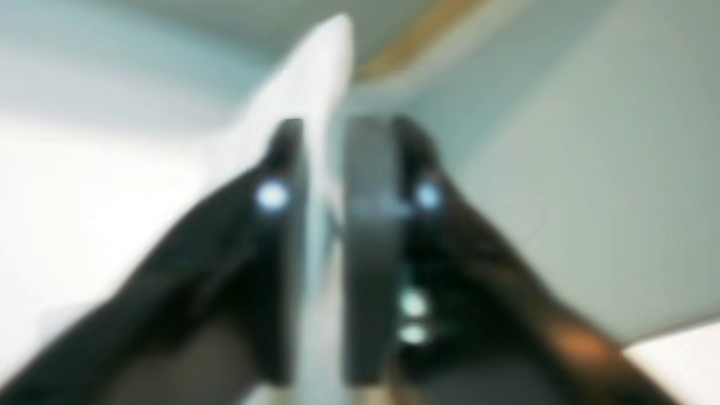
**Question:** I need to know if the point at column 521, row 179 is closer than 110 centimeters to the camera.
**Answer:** Yes.

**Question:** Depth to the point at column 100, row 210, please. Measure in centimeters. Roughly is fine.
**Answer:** 41 centimeters.

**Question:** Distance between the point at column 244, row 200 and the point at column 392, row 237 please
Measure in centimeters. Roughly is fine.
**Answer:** 2 centimeters.

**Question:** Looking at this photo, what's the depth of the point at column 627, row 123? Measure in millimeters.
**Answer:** 475 millimeters.

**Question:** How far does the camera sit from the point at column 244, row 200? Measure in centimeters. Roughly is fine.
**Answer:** 9 centimeters.

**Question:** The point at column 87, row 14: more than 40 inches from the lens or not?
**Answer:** No.

